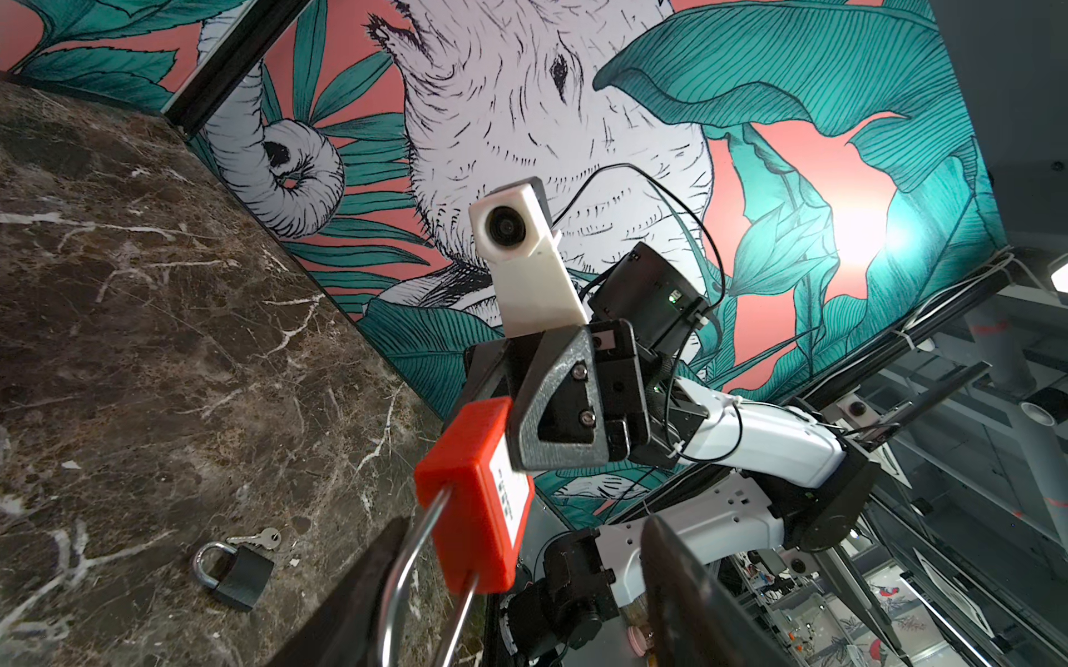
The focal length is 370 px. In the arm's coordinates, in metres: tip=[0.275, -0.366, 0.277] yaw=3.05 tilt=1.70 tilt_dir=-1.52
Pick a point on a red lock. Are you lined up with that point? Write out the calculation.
Red lock: at (480, 526)
Where the gripper would land if it went straight down: (450, 591)
Error right in the picture ≈ -0.005 m, ignoring height (the point only appears right of the landing spot because of the viewpoint)
Error up in the picture ≈ 0.007 m
Picture right, in the arm's axes = (cos(yaw), sin(yaw)) = (cos(3.05), sin(3.05)) = (-0.996, 0.091)
Picture up, in the arm's axes = (-sin(yaw), cos(yaw)) = (-0.091, -0.996)
Move = error right * picture right + error up * picture up = -0.005 * (-0.996, 0.091) + 0.007 * (-0.091, -0.996) = (0.004, -0.007) m
New position = tip + move = (0.275, -0.366) + (0.004, -0.007) = (0.279, -0.373) m
Length of the move = sqrt(0.004^2 + (-0.007)^2) = 0.008 m
Lined up (within 0.02 m)? 0.008 < 0.02, so yes
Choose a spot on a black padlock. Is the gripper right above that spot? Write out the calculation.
Black padlock: at (239, 587)
Where the gripper would land if it went straight down: (450, 591)
Error right in the picture ≈ -0.006 m
Error up in the picture ≈ 0.129 m
Picture right, in the arm's axes = (cos(yaw), sin(yaw)) = (cos(3.05), sin(3.05)) = (-0.996, 0.091)
Picture up, in the arm's axes = (-sin(yaw), cos(yaw)) = (-0.091, -0.996)
Move = error right * picture right + error up * picture up = -0.006 * (-0.996, 0.091) + 0.129 * (-0.091, -0.996) = (-0.006, -0.129) m
New position = tip + move = (0.275, -0.366) + (-0.006, -0.129) = (0.269, -0.495) m
Length of the move = sqrt((-0.006)^2 + (-0.129)^2) = 0.129 m
Lined up (within 0.02 m)? 0.129 >= 0.02, so no
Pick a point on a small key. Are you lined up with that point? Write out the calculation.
Small key: at (268, 538)
Where the gripper would land if it went straight down: (450, 591)
Error right in the picture ≈ -0.008 m
Error up in the picture ≈ 0.173 m
Picture right, in the arm's axes = (cos(yaw), sin(yaw)) = (cos(3.05), sin(3.05)) = (-0.996, 0.091)
Picture up, in the arm's axes = (-sin(yaw), cos(yaw)) = (-0.091, -0.996)
Move = error right * picture right + error up * picture up = -0.008 * (-0.996, 0.091) + 0.173 * (-0.091, -0.996) = (-0.008, -0.173) m
New position = tip + move = (0.275, -0.366) + (-0.008, -0.173) = (0.267, -0.539) m
Length of the move = sqrt((-0.008)^2 + (-0.173)^2) = 0.173 m
Lined up (within 0.02 m)? 0.173 >= 0.02, so no
